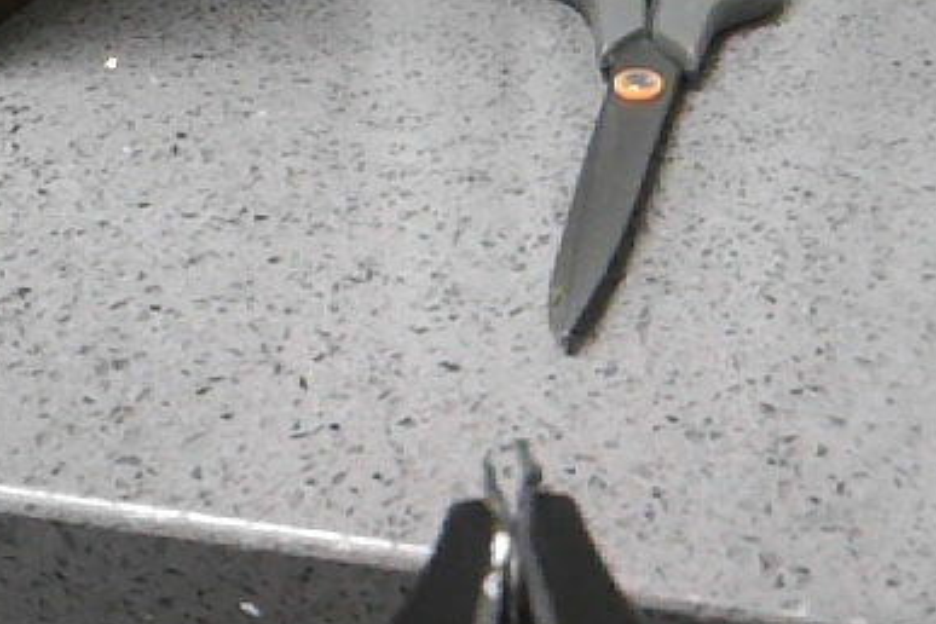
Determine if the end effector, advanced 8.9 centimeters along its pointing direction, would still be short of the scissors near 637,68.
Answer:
Yep
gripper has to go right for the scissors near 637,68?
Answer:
Yep
